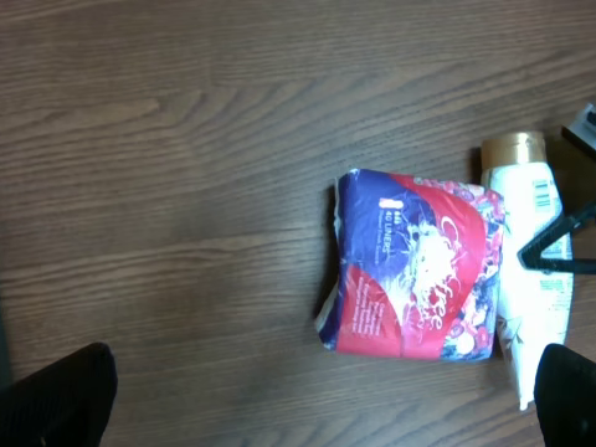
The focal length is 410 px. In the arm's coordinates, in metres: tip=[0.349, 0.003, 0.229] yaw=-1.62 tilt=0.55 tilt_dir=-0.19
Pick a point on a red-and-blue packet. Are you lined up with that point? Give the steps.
Red-and-blue packet: at (409, 308)
Spot straight below the gripper: (293, 290)
Offset right in the image: about 0.079 m
Offset up in the image: about -0.008 m
Image right, in the arm's axes = (cos(yaw), sin(yaw)) = (cos(-1.62), sin(-1.62)) = (-0.049, -0.999)
Image up, in the arm's axes = (-sin(yaw), cos(yaw)) = (0.999, -0.049)
Move = offset right * image right + offset up * image up = 0.079 * (-0.049, -0.999) + (-0.008) * (0.999, -0.049) = (-0.012, -0.079) m
New position = tip + move = (0.349, 0.003) + (-0.012, -0.079) = (0.337, -0.076) m
Length of the move = sqrt((-0.012)^2 + (-0.079)^2) = 0.080 m
Lined up (within 0.02 m)? 0.080 >= 0.02, so no
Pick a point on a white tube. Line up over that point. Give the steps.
White tube: at (535, 292)
Spot straight below the gripper: (293, 290)
Offset right in the image: about 0.186 m
Offset up in the image: about 0.001 m
Image right, in the arm's axes = (cos(yaw), sin(yaw)) = (cos(-1.62), sin(-1.62)) = (-0.049, -0.999)
Image up, in the arm's axes = (-sin(yaw), cos(yaw)) = (0.999, -0.049)
Move = offset right * image right + offset up * image up = 0.186 * (-0.049, -0.999) + 0.001 * (0.999, -0.049) = (-0.008, -0.186) m
New position = tip + move = (0.349, 0.003) + (-0.008, -0.186) = (0.341, -0.183) m
Length of the move = sqrt((-0.008)^2 + (-0.186)^2) = 0.186 m
Lined up to begin with (within 0.02 m)? 0.186 >= 0.02, so no
